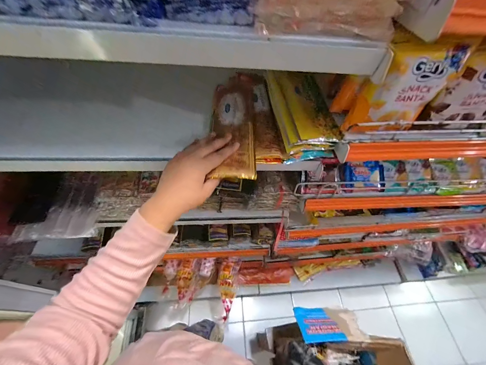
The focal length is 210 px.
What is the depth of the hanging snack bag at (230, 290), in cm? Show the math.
Edge pixels: (233, 257), (222, 322)
Real size ≈ 28.0 cm
Size in the image = √((233 − 222)² + (322 − 257)²) = 66 px
Distance from the camera = focal length × real size / size in the image = 210 × 28.0 / 66 = 89.1 cm
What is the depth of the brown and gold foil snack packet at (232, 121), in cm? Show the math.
Edge pixels: (234, 76), (231, 178)
Real size ≈ 20.4 cm
Size in the image = √((234 − 231)² + (178 − 76)²) = 102 px
Distance from the camera = focal length × real size / size in the image = 210 × 20.4 / 102 = 42.0 cm
